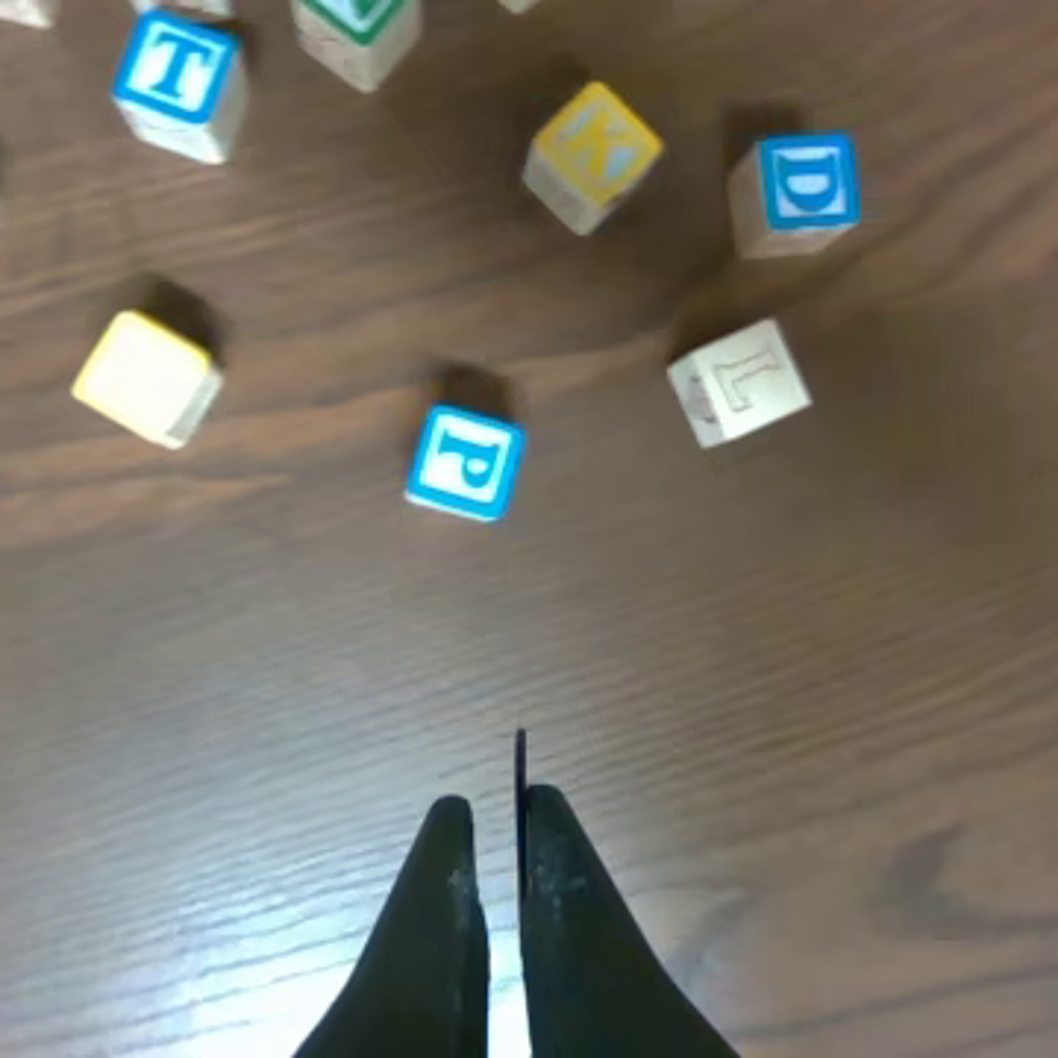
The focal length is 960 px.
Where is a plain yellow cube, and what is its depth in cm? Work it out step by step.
Pixel: (148, 383)
Opposite edges: (125, 423), (177, 335)
Apparent size = √((177 − 125)² + (423 − 335)²) = 102 px
Physical size ≈ 3.1 cm
Distance from the camera = focal length × physical size / apparent size = 960 × 3.1 / 102 = 29.2 cm
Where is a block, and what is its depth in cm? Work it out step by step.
Pixel: (592, 160)
Opposite edges: (545, 204), (634, 114)
Apparent size = √((634 − 545)² + (204 − 114)²) = 127 px
Physical size ≈ 4.0 cm
Distance from the camera = focal length × physical size / apparent size = 960 × 4.0 / 127 = 30.2 cm
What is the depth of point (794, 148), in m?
0.31
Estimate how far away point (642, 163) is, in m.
0.30
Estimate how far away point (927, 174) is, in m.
0.35
